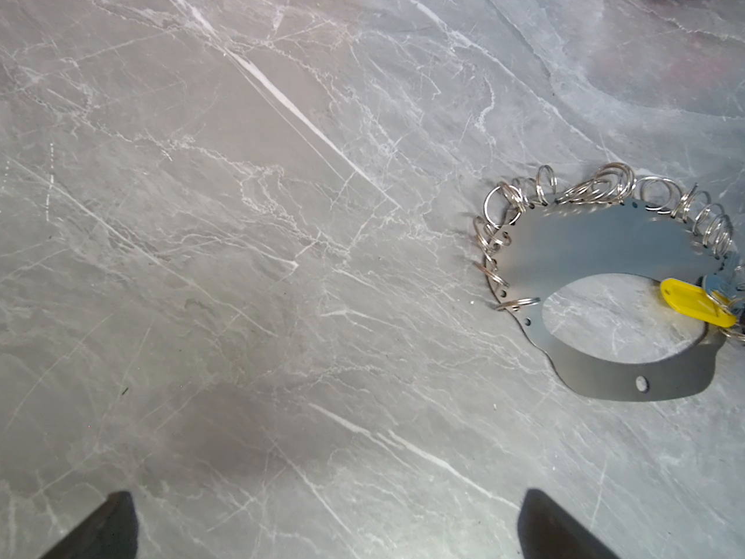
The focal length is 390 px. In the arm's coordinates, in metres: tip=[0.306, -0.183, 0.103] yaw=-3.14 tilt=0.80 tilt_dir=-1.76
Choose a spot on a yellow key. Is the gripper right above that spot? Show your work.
Yellow key: at (684, 297)
Spot straight below the gripper: (287, 475)
Error right in the image: about 0.239 m
Error up in the image: about 0.089 m
Image right, in the arm's axes = (cos(yaw), sin(yaw)) = (cos(-3.14), sin(-3.14)) = (-1.000, -0.002)
Image up, in the arm's axes = (-sin(yaw), cos(yaw)) = (0.002, -1.000)
Move = error right * image right + error up * image up = 0.239 * (-1.000, -0.002) + 0.089 * (0.002, -1.000) = (-0.239, -0.089) m
New position = tip + move = (0.306, -0.183) + (-0.239, -0.089) = (0.067, -0.272) m
Length of the move = sqrt((-0.239)^2 + (-0.089)^2) = 0.255 m
Lined up (within 0.02 m)? 0.255 >= 0.02, so no
